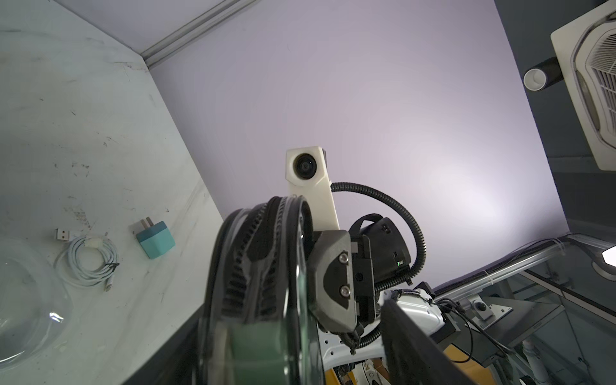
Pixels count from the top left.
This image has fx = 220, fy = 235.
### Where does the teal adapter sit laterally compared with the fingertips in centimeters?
Left: 23.7 centimeters.

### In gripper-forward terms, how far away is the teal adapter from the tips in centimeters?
21.5 centimeters.

